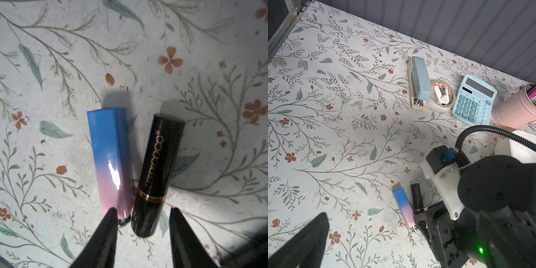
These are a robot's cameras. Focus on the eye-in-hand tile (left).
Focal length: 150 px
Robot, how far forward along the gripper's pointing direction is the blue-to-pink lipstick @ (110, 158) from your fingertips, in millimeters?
13 mm.

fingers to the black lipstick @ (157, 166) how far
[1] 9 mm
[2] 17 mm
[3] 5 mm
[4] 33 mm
[4]

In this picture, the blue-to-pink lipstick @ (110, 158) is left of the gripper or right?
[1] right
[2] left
[2]

